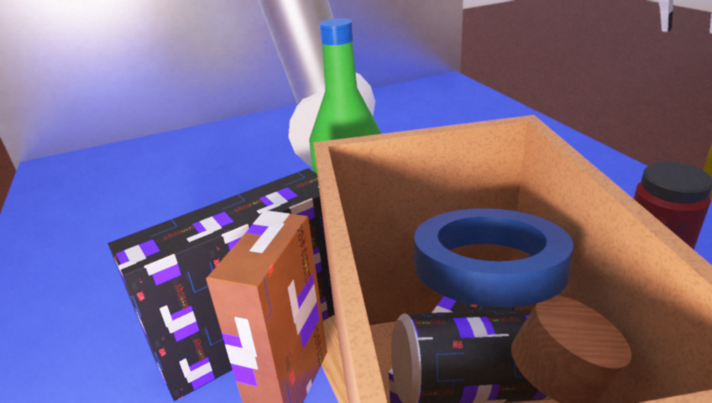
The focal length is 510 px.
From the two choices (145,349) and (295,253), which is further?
(145,349)

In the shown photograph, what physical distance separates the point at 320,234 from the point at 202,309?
130mm

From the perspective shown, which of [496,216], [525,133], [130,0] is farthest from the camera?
[130,0]

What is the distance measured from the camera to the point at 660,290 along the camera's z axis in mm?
303

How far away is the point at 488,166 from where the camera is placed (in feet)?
1.536

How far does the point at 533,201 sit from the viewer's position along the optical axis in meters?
0.459

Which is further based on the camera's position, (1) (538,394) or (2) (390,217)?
(2) (390,217)

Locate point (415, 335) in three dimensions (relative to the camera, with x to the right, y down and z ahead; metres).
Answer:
(0.040, 0.092, 0.349)

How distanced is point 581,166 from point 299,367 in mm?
289

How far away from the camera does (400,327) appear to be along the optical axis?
0.373 metres

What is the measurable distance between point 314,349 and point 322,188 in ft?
0.624

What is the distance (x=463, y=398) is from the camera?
351 millimetres

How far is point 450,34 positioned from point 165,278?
97.9cm

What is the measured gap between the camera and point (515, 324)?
366 mm

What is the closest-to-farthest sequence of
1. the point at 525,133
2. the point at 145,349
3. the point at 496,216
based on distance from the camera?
the point at 496,216, the point at 525,133, the point at 145,349

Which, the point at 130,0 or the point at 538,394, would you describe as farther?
the point at 130,0

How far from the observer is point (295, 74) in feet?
1.988

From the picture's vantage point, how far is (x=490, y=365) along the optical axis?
348 mm

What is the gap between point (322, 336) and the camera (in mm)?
507

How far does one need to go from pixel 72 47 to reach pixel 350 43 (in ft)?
2.275

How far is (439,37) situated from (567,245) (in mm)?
945

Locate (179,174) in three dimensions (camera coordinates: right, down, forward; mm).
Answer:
(-309, -48, 892)

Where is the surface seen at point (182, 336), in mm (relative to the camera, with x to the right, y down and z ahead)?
(-157, 122, 462)
